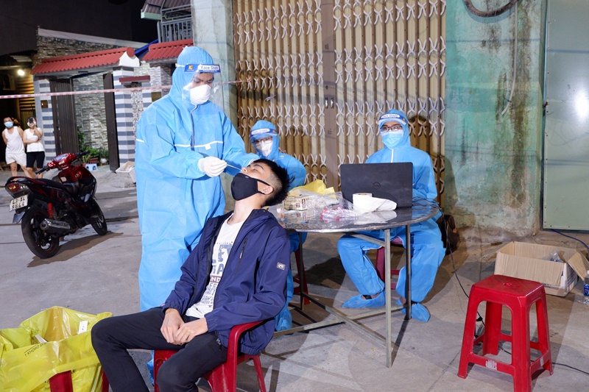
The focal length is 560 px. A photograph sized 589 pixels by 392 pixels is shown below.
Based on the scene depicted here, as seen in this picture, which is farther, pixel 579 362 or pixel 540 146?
pixel 540 146

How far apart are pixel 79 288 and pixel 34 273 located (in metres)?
0.71

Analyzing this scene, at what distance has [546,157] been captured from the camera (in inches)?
186

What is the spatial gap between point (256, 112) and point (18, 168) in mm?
9521

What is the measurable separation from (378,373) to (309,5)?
4268 mm

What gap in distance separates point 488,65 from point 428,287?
228 centimetres

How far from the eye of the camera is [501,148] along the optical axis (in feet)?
15.6

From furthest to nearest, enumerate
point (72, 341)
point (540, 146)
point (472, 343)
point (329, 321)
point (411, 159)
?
1. point (540, 146)
2. point (411, 159)
3. point (329, 321)
4. point (472, 343)
5. point (72, 341)

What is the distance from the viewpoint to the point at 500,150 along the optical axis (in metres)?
4.78

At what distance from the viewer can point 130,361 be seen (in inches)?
86.4

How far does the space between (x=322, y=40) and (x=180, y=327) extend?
170 inches

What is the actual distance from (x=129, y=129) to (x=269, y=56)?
6.42 m

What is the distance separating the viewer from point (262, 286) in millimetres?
2244

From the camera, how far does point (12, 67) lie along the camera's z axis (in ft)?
46.7

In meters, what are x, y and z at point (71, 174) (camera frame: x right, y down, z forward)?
(-2.24, -0.22, 5.66)

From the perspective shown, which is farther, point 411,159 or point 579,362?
point 411,159

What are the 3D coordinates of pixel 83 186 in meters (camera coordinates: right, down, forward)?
(-2.15, -0.10, 5.72)

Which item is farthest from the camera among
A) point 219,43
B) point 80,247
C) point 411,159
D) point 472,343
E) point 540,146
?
point 219,43

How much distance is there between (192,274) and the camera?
2.48 m

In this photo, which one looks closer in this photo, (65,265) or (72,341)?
(72,341)

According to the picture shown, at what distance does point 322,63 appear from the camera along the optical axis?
5.94 m

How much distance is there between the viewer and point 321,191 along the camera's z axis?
3.60 metres

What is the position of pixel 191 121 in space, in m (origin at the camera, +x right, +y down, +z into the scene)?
(-0.51, -0.37, 2.81)
